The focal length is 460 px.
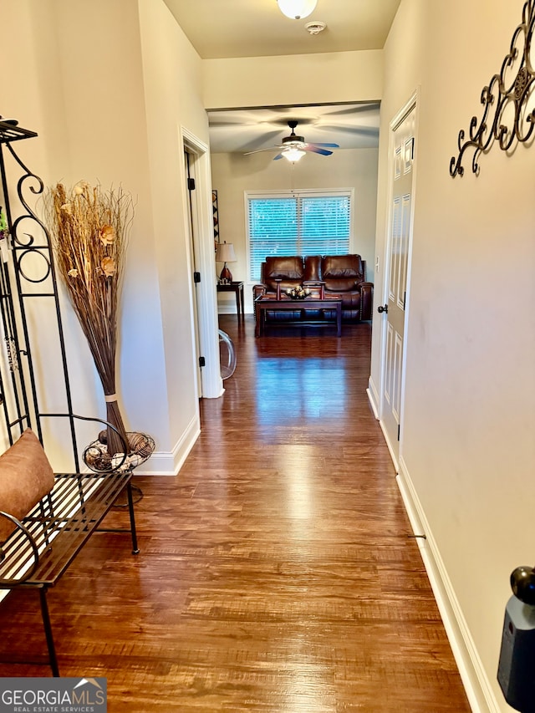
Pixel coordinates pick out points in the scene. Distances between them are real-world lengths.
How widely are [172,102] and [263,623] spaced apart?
9.47 ft

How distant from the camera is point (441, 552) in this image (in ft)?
6.16

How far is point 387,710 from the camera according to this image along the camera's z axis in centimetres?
147

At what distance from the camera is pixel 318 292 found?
24.4ft

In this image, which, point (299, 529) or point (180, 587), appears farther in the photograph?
point (299, 529)

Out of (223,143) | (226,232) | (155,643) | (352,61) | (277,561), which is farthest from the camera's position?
(226,232)

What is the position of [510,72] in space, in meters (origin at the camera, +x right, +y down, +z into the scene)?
(0.66, -0.77, 1.25)

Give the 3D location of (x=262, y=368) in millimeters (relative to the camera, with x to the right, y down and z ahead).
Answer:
(-53, 135, 5328)

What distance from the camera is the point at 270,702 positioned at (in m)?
1.50

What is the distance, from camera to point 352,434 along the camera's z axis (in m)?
3.51

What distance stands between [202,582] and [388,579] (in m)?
0.81

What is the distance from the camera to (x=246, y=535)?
2.35 m

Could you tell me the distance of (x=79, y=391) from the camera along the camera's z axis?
2.70 metres

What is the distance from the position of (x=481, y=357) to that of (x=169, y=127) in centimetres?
235

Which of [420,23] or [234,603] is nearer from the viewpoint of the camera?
[234,603]

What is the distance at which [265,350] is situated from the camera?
6.16 meters

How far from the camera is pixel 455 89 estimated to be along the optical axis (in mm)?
1764

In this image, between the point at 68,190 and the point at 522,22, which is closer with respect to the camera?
the point at 522,22

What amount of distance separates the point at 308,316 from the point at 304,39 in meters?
4.65

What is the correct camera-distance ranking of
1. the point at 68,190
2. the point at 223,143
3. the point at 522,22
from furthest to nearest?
the point at 223,143, the point at 68,190, the point at 522,22

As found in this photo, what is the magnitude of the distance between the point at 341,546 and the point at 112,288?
179 centimetres

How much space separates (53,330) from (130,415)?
726 mm

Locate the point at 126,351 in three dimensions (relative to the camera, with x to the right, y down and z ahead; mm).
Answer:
(-853, -30, 2799)
